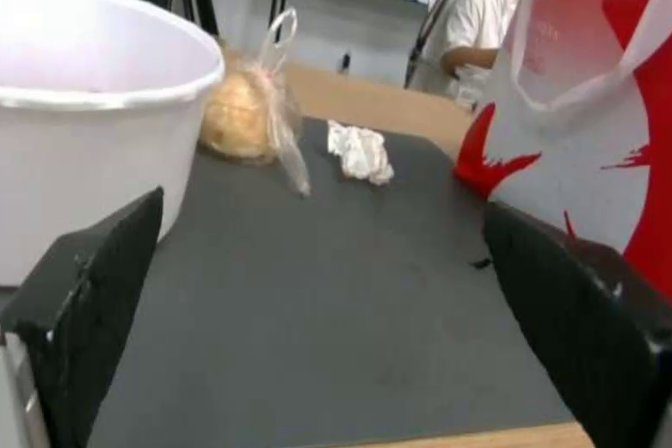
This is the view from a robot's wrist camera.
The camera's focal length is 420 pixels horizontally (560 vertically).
**How long is the crumpled white tissue please?**
6.5 cm.

